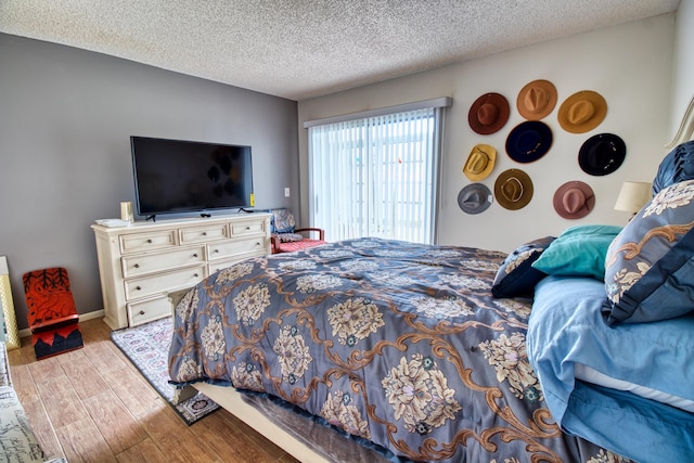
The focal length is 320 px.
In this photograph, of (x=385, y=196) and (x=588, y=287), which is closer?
(x=588, y=287)

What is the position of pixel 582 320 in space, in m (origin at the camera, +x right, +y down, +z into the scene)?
(0.57, 0.22, 0.79)

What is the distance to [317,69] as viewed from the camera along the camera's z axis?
3.46 metres

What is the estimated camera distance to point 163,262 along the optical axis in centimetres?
304

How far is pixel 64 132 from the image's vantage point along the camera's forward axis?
2822 mm

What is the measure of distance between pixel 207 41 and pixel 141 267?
204 cm

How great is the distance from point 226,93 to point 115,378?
3174 millimetres

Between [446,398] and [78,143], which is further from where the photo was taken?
[78,143]

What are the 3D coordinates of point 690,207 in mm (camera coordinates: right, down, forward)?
(773, -54, 728)

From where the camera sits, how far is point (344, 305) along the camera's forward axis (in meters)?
1.28

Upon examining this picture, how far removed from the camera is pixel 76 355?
7.97ft

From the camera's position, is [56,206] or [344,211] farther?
[344,211]

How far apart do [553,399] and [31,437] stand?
5.06ft

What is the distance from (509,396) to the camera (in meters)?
0.87

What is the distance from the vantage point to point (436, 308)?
1.21m

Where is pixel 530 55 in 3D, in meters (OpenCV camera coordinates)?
(1.66, -1.59, 2.92)

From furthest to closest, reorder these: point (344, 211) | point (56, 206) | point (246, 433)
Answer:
1. point (344, 211)
2. point (56, 206)
3. point (246, 433)

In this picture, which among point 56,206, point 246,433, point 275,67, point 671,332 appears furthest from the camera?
point 275,67

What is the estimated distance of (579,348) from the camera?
0.74 m

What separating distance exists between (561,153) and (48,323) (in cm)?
453

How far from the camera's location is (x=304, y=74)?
3582mm

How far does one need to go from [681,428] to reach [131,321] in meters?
3.42

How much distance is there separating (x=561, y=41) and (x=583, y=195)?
4.39 ft
